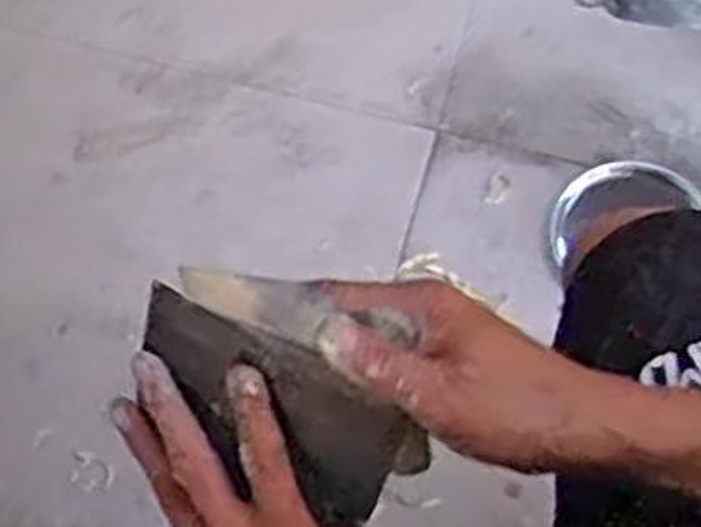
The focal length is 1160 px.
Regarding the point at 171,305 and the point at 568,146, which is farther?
the point at 568,146

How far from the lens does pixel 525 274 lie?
0.961 m

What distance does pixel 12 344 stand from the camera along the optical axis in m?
0.950

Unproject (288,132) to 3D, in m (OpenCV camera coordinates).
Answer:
(-0.056, -0.116, 1.026)

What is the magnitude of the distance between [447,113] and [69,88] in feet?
1.106

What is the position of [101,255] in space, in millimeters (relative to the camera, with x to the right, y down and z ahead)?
(-214, -6, 984)

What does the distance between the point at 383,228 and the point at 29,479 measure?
359 millimetres

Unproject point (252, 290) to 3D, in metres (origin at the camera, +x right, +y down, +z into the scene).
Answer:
(-0.039, 0.010, 0.457)

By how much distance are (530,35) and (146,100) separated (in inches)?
14.06

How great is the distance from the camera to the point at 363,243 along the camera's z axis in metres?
0.996

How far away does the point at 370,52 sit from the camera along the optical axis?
105.3 cm

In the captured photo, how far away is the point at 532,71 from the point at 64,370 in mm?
489

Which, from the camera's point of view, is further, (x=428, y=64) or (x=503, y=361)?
(x=428, y=64)

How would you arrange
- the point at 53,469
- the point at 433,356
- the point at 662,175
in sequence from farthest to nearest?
the point at 662,175
the point at 53,469
the point at 433,356

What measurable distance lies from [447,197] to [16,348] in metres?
0.387

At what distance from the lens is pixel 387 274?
99.2 centimetres

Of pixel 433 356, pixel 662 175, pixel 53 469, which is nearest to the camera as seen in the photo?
pixel 433 356

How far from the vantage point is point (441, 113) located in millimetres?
1031

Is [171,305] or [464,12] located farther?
[464,12]

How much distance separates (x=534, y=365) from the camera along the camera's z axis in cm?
44.9

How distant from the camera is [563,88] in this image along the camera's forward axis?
103.8 centimetres

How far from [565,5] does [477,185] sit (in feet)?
0.656

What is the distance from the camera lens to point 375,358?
437 mm
